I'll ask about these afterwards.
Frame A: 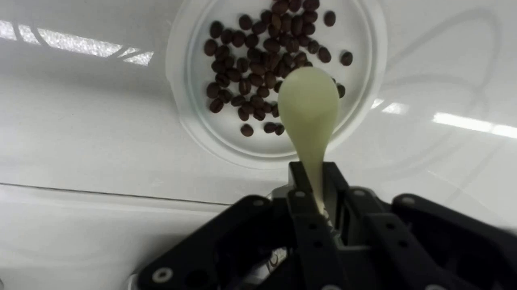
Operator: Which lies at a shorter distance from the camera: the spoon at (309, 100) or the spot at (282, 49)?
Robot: The spoon at (309, 100).
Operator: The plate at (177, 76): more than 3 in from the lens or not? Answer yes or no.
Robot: Yes.
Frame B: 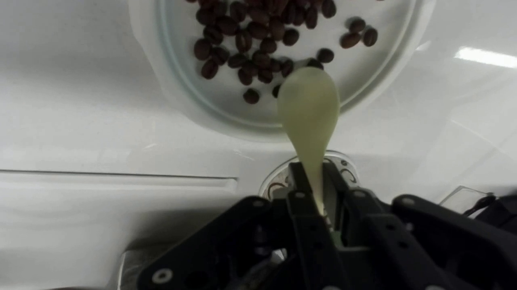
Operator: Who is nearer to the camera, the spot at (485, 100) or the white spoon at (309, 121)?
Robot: The white spoon at (309, 121).
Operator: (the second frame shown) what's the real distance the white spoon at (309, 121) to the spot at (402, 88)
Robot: About 3.2 in.
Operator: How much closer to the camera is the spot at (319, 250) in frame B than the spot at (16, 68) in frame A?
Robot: 3.5 in.
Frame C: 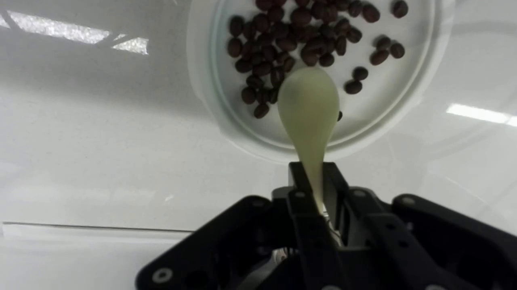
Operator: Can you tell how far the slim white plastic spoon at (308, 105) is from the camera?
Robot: About 6.8 in.
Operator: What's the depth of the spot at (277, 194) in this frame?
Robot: About 5.5 in.
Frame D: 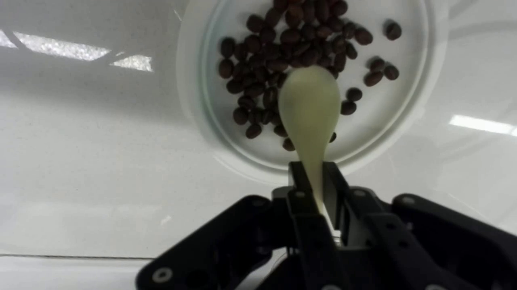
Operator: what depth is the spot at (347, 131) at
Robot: About 7.9 in.
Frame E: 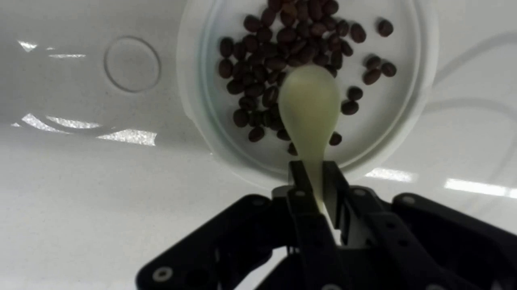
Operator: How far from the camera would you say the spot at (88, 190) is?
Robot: About 6.8 in.
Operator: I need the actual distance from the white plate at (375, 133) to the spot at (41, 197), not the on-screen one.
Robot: About 8.2 in.
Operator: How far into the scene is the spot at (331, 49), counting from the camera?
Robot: About 7.0 in.
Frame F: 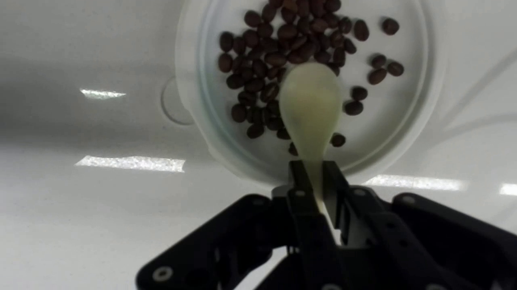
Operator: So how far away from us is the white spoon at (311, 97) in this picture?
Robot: About 6.9 in.
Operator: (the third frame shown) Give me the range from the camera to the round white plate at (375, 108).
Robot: About 8.1 in.
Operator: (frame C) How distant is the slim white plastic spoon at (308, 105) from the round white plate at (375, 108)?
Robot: About 2.4 in.
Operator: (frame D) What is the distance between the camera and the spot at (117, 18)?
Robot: About 5.6 in.
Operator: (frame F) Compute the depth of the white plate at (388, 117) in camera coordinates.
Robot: About 7.6 in.
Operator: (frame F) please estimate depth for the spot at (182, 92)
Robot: About 6.4 in.
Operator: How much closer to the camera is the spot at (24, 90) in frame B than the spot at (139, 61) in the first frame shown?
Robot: 1.4 in.
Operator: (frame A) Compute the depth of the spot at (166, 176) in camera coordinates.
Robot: About 9.0 in.
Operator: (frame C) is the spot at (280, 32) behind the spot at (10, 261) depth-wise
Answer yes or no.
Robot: No.
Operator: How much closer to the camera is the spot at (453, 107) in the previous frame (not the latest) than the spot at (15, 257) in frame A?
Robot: 1.3 in.
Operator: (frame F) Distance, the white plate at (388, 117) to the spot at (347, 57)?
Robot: About 1.9 in.
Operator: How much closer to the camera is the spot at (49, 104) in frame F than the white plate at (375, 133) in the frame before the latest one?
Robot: 1.5 in.
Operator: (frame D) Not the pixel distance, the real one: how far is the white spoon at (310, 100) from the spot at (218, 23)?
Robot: About 2.6 in.
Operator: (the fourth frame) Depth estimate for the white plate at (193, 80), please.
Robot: About 6.4 in.
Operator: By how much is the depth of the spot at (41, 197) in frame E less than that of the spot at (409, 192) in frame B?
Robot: 4.7 in.
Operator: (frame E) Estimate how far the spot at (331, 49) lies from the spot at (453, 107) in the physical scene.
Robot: About 3.9 in.
